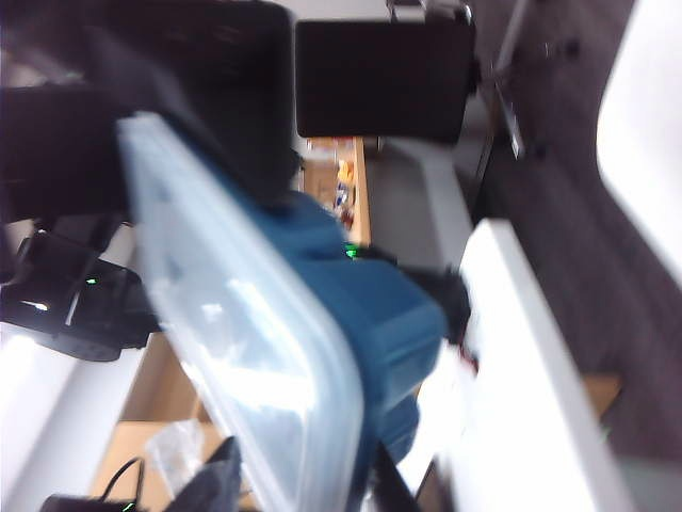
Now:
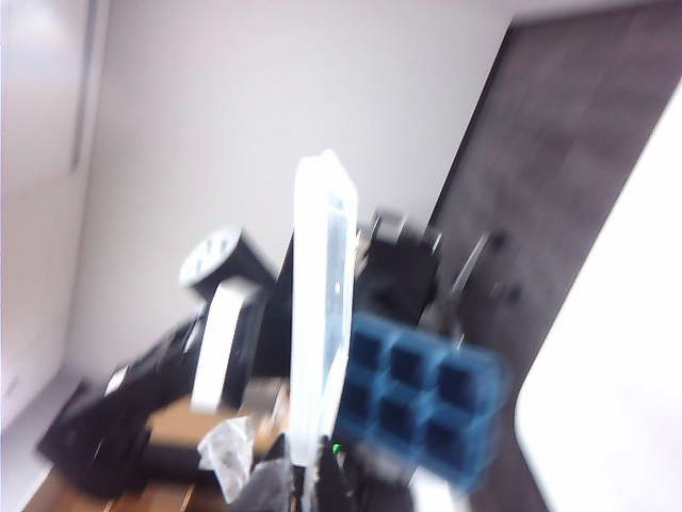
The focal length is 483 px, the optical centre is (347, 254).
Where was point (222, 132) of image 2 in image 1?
out of view
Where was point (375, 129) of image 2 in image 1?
out of view
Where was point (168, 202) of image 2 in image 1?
hidden
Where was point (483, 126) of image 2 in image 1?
out of view
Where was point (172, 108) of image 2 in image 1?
out of view
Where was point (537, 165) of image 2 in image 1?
out of view
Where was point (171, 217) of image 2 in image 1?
hidden
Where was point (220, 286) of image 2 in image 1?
moved
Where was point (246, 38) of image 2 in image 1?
out of view
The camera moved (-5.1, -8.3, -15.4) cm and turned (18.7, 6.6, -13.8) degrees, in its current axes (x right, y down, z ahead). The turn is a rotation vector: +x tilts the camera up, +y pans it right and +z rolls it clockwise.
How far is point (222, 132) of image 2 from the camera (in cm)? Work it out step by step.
Same point in image 1: out of view, so can't triangulate
Estimated depth ≈ 282.0 cm
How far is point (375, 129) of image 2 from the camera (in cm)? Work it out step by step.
Same point in image 1: out of view, so can't triangulate
Estimated depth ≈ 279.4 cm
